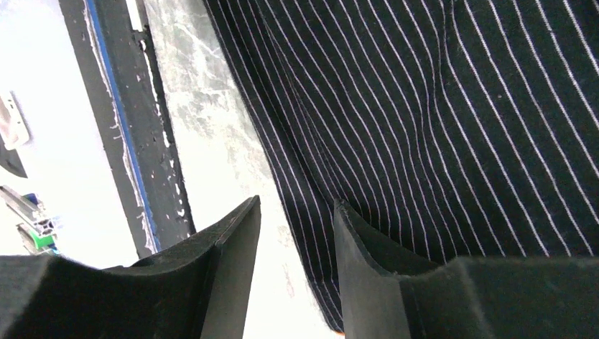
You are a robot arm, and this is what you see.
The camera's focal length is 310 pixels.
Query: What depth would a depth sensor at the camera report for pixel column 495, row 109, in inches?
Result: 3.9
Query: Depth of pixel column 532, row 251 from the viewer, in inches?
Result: 4.2
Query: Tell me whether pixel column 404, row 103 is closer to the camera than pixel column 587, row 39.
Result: No
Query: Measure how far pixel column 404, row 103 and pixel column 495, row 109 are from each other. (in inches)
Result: 1.2
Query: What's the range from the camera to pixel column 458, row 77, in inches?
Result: 4.1
